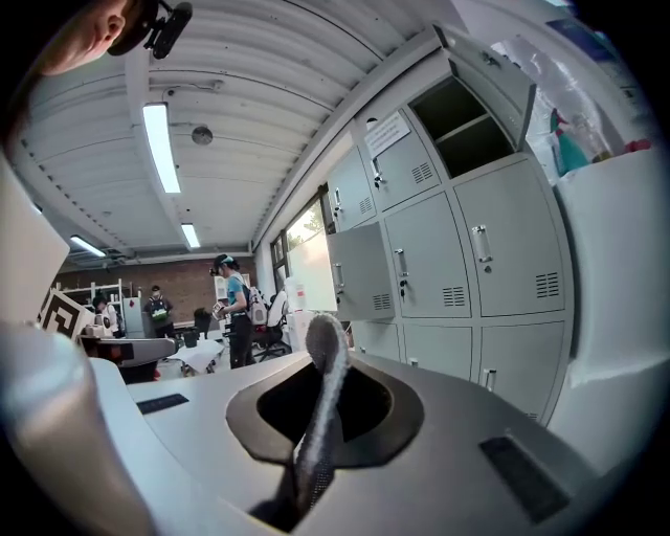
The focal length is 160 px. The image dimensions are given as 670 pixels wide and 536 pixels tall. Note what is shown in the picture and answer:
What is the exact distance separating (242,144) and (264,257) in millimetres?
2739

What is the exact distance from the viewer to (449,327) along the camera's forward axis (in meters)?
0.456

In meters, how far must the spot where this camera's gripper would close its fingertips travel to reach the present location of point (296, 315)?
1.858

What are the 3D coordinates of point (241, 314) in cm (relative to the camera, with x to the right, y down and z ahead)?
(-97.8, 45.9, 151.9)

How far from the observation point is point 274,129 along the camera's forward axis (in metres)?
1.347

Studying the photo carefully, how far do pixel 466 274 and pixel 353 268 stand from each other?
1.442ft

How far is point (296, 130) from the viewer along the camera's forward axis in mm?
1439

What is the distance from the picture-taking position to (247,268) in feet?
14.049

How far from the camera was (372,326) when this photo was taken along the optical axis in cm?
73.4

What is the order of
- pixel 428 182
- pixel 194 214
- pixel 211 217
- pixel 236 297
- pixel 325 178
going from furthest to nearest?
pixel 211 217
pixel 194 214
pixel 325 178
pixel 236 297
pixel 428 182

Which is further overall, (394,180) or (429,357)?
(394,180)

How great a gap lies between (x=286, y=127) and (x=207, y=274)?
4.112 meters

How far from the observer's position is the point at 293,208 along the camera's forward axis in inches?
105.06

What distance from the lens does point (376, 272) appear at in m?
0.668

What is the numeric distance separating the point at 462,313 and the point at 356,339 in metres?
0.550

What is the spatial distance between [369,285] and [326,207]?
175.4 centimetres

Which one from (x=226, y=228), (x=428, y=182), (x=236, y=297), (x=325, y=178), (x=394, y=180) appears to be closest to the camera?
(x=428, y=182)

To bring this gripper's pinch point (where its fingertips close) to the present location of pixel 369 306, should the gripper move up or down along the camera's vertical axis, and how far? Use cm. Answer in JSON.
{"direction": "down", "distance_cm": 9.9}

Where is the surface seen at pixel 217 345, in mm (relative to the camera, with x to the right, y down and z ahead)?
(-1254, 807, 1395)

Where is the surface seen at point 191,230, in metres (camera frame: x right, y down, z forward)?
(-2.631, -0.754, 2.303)

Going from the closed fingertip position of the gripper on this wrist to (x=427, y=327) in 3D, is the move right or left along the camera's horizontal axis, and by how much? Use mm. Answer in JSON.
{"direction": "right", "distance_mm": 357}

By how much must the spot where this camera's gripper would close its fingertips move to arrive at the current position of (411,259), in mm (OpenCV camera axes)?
(305, -100, 456)

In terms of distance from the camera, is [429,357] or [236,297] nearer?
[429,357]

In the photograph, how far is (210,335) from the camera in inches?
123.69

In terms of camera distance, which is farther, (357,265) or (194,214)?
(194,214)

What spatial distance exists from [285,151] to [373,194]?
1766 mm

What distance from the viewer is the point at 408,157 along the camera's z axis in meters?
0.514
